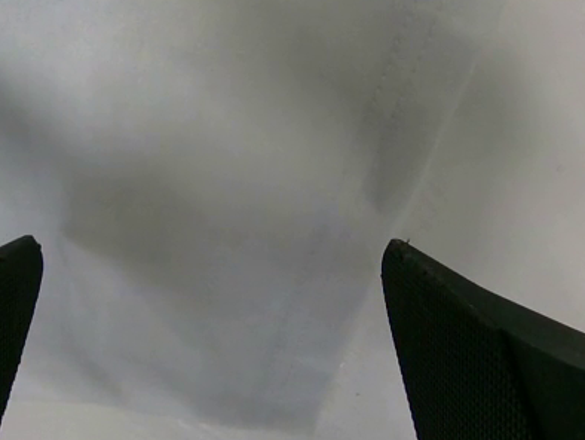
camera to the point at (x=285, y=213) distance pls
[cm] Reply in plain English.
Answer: The point at (x=285, y=213) appears at a camera distance of 16.6cm.
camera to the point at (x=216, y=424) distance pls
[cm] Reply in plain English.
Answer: The point at (x=216, y=424) appears at a camera distance of 20.6cm.
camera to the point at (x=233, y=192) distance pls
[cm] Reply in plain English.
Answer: The point at (x=233, y=192) appears at a camera distance of 16.0cm.
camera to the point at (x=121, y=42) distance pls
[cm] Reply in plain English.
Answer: The point at (x=121, y=42) appears at a camera distance of 13.5cm.
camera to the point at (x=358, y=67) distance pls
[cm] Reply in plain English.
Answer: The point at (x=358, y=67) appears at a camera distance of 14.7cm.
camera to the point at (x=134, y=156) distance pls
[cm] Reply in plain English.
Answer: The point at (x=134, y=156) appears at a camera distance of 15.1cm.
